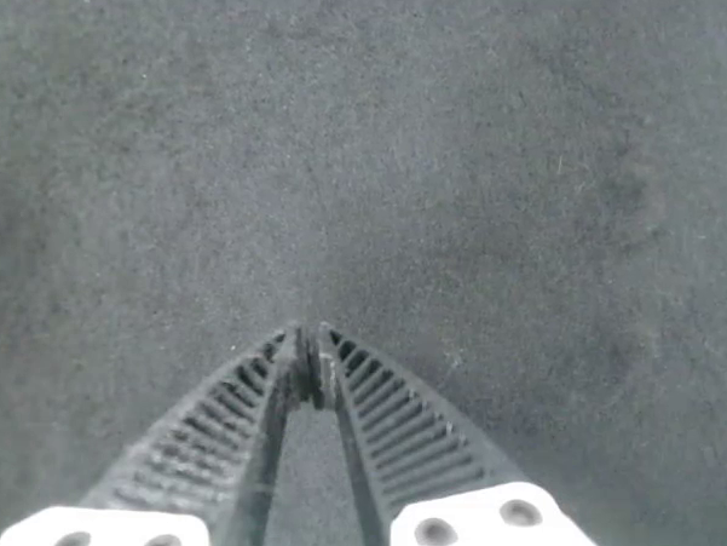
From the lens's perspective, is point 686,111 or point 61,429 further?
point 686,111

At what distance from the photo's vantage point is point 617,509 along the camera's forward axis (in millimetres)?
154

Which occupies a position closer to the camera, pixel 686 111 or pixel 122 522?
pixel 122 522

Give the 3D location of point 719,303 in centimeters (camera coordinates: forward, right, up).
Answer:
(16.3, 10.4, -0.9)

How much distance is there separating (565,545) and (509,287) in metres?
0.093

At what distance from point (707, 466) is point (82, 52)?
0.213 meters

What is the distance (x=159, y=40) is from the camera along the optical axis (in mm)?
158

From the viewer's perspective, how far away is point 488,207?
0.527 feet

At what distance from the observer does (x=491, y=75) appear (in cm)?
16.5

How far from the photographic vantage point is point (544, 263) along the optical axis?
6.30 inches

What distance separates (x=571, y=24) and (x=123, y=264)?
0.150m

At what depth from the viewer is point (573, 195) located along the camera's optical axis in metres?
0.163

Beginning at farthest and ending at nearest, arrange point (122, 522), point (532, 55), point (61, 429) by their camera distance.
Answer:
point (532, 55)
point (61, 429)
point (122, 522)

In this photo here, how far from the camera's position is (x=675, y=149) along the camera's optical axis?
16.7 centimetres

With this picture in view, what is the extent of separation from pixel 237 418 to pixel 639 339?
0.120 m

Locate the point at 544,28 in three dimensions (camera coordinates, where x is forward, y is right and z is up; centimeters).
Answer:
(16.8, 5.5, 7.4)

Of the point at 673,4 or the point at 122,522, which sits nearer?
the point at 122,522

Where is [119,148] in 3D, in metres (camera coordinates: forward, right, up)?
(0.154, -0.069, 0.035)

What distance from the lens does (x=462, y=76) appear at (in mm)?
164

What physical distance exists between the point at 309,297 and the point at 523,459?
2.93 inches

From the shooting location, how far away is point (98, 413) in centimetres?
14.5

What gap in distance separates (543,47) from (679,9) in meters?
0.047

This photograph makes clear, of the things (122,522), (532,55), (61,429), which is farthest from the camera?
(532,55)
